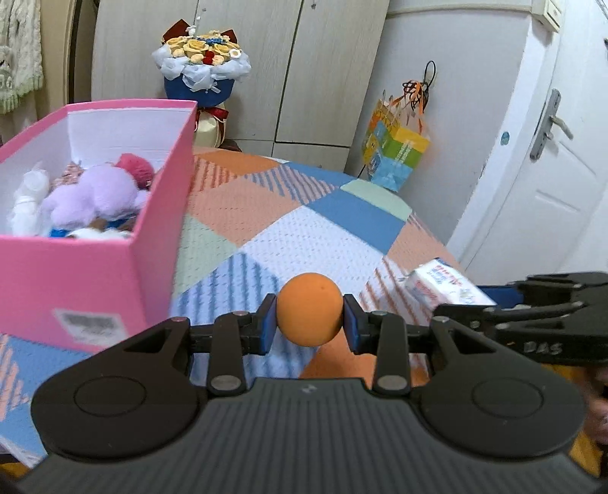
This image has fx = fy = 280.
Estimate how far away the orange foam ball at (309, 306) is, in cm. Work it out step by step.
True size: about 3.8 cm
Endpoints: (307, 346), (311, 272)
Size in the image = sqrt((311 - 307)^2 + (346 - 272)^2) = 74 px
Distance = focal length * true size / size in the image = 280 * 3.8 / 74 = 14.4 cm
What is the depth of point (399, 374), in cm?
6.3
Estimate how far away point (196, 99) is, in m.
0.634
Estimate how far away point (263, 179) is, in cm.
42.9
